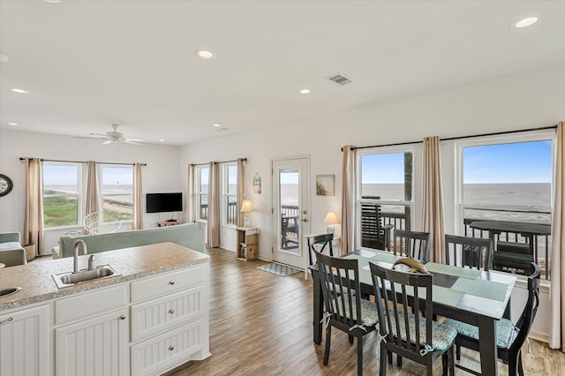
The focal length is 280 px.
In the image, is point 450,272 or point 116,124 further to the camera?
point 116,124

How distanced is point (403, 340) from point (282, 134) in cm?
432

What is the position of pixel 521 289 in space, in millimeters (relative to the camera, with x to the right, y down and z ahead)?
(2638, 1126, 3076)

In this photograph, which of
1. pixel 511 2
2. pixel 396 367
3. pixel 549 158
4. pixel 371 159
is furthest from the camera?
pixel 371 159

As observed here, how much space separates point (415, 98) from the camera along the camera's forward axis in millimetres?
3822

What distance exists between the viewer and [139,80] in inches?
128

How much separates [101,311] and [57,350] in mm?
307

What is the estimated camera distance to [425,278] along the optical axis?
178cm

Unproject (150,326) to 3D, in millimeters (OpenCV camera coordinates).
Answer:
(-1078, 1128, 2273)

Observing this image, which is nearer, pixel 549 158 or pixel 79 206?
pixel 549 158

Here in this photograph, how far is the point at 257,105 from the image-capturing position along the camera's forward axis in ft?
14.1

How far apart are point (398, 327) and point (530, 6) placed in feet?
7.96

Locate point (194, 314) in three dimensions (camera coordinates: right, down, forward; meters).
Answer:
(-0.80, 1.16, 2.54)

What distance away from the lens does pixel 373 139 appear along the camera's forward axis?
4.26 m

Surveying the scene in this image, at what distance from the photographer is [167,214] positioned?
27.9 ft

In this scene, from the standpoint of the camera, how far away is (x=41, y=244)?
20.9ft

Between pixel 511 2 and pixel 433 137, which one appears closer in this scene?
pixel 511 2

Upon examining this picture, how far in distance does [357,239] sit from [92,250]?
3808mm

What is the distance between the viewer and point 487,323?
5.97ft

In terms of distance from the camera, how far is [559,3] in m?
1.92

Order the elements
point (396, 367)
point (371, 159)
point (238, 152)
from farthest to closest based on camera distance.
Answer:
point (238, 152)
point (371, 159)
point (396, 367)

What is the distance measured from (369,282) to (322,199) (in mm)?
2656

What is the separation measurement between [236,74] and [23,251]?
4.06m
